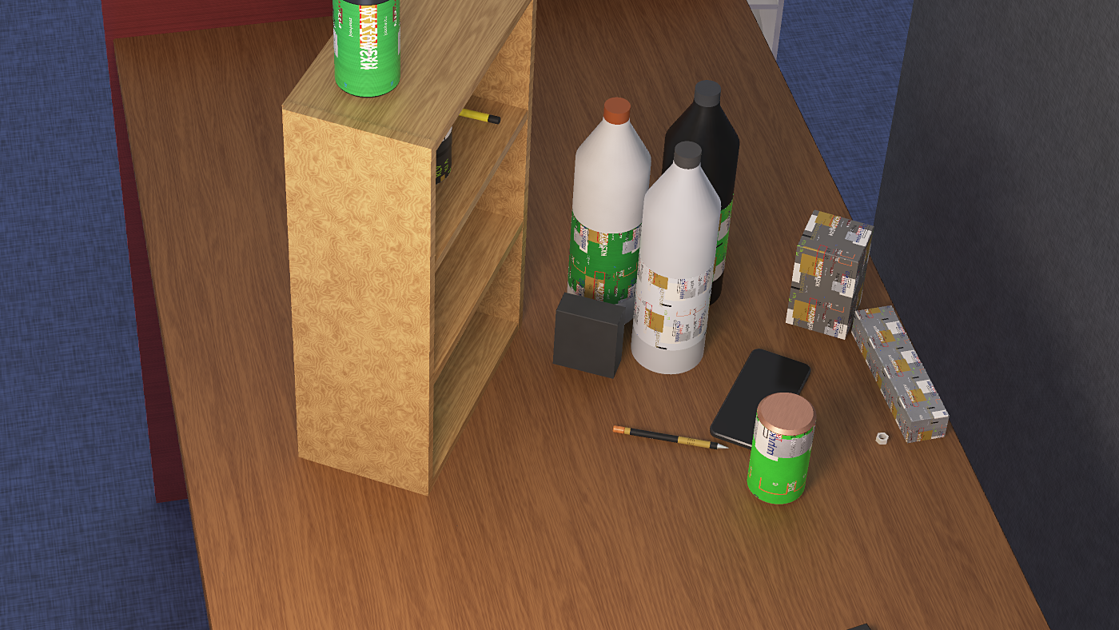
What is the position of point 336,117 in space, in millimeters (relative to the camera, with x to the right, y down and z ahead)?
(-221, -196, 2365)

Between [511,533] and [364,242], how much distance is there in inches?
15.83

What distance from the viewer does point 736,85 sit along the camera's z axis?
325.0cm

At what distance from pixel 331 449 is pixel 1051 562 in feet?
3.808

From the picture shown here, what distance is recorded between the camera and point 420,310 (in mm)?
2491

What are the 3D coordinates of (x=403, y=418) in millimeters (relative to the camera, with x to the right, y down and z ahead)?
(-171, 113, 2613)

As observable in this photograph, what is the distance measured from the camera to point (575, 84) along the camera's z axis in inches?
127.46

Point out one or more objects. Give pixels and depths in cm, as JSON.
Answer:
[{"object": "box", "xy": [588, 335], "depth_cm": 279.6}, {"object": "can", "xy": [781, 448], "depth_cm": 263.1}]

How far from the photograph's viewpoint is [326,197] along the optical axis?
2430mm

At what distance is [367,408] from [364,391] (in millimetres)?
25

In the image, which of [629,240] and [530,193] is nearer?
[629,240]

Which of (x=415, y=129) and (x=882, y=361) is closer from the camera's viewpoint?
(x=415, y=129)

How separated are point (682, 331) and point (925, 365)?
103.1cm

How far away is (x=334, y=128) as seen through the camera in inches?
93.01

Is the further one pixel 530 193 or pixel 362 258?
pixel 530 193

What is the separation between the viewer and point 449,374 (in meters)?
2.808

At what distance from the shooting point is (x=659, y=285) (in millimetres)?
2749

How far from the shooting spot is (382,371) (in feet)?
8.446
